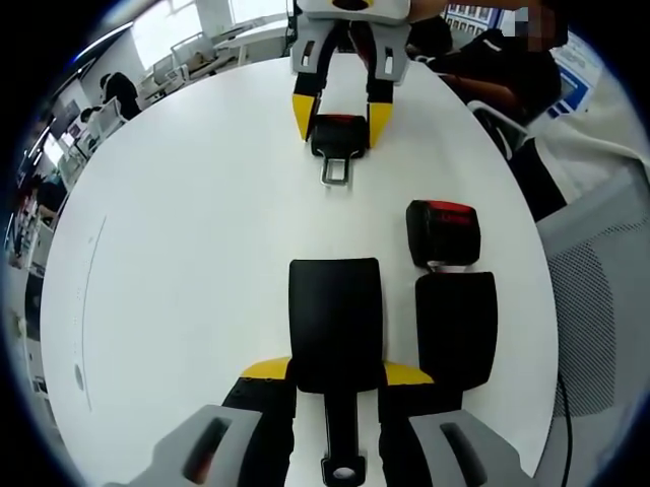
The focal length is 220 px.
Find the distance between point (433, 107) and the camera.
~234 mm.
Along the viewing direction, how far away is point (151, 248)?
~149 mm.
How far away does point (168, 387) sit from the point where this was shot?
~107 mm.
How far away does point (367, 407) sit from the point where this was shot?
~113 mm.
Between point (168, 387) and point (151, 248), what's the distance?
~124 mm.
